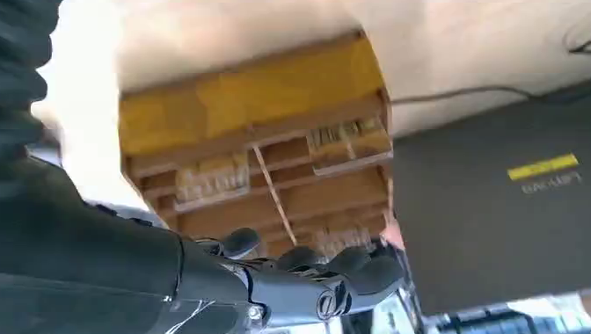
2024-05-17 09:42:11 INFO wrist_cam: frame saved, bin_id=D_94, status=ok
Query: What's the depth to the point at [468, 221]? Report lengths in centimeters. Number only.
Result: 45.6
Query: What's the as-the-crow-flies distance from the point at [446, 244] to the box located at [255, 113]? Report lengths in centimeters. Number only.
Result: 29.7
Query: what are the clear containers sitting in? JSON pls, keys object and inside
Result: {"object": "clear containers", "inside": "open wooden box with slats"}
Query: is the camera less than 60 centimeters away from the box located at [255, 113]
Answer yes or no.
Result: Yes
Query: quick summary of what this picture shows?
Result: A blurry, tilted wrist-cam view of a black robotic gripper in front of an open wooden box holding clear containers, with a dark grey panel to the right.
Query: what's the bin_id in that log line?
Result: The bin_id is D_94.
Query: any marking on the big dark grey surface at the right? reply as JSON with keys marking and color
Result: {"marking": "rectangular strip", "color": "yellow"}
Query: Between the point at [125, 164] and the point at [436, 192], which is nearer the lens?
Result: point at [125, 164]
